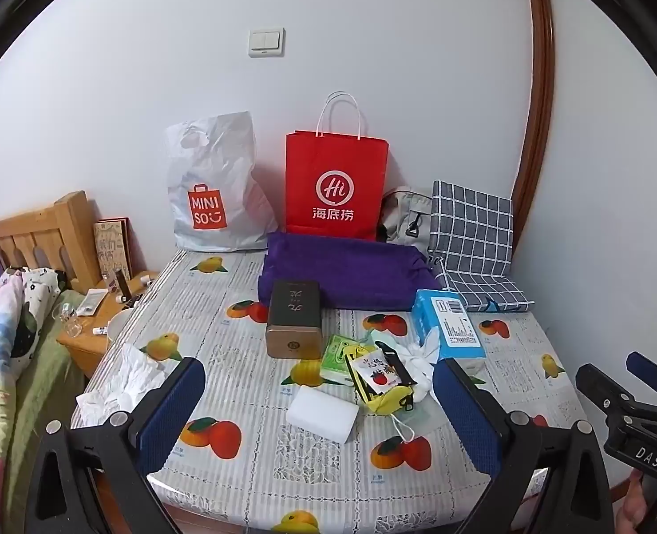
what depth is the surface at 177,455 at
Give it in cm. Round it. 23 cm
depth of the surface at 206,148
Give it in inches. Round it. 18 in
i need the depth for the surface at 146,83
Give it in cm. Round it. 51 cm
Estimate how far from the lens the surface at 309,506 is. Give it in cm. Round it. 21 cm
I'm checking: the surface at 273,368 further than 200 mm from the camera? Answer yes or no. yes
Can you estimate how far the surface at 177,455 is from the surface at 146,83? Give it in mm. 866 mm
